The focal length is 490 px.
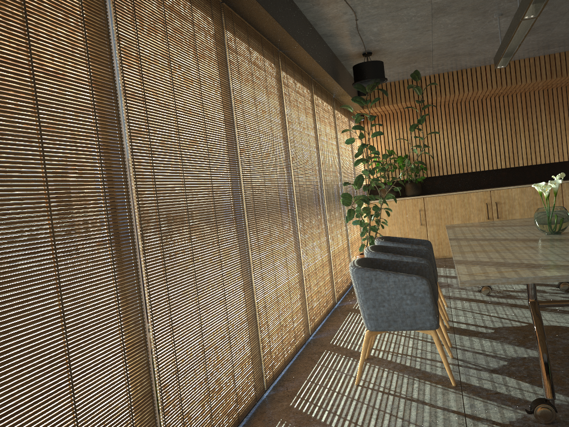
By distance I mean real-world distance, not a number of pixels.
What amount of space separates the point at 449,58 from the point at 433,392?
607 cm

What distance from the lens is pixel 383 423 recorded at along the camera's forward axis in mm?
3195

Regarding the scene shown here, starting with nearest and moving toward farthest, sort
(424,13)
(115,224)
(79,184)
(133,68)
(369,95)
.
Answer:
(79,184)
(115,224)
(133,68)
(424,13)
(369,95)

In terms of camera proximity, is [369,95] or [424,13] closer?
[424,13]

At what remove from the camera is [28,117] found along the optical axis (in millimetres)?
1840

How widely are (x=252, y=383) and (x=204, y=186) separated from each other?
59.8 inches

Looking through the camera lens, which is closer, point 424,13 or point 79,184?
point 79,184

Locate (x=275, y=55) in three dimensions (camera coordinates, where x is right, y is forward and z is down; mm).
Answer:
(-88, 5045, -1613)

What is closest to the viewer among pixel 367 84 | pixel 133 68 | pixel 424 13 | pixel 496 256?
pixel 133 68

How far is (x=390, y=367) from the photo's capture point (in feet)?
13.7

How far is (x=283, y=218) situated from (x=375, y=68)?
133 inches

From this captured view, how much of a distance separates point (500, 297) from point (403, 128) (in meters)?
5.15

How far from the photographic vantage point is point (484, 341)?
15.0 ft

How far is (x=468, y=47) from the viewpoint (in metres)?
7.50

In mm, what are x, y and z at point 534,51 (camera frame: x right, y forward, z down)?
(4162, 8212, -2699)

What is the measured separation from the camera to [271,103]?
4.76m

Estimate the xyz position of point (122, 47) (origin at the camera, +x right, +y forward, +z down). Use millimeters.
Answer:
(-811, 2466, -830)

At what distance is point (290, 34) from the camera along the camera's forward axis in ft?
15.5

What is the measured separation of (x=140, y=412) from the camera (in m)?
2.31

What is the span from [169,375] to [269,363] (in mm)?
1554

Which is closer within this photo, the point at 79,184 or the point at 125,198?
the point at 79,184

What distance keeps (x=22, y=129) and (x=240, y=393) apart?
2330mm

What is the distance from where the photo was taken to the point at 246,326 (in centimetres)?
362
